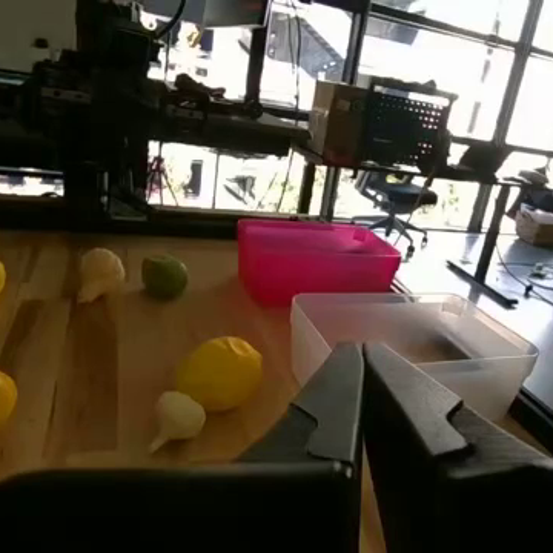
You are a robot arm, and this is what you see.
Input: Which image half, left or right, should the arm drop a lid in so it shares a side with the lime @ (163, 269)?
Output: left
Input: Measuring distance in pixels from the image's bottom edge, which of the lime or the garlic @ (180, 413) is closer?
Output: the garlic
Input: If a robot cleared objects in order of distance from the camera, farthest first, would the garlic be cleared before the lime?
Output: no
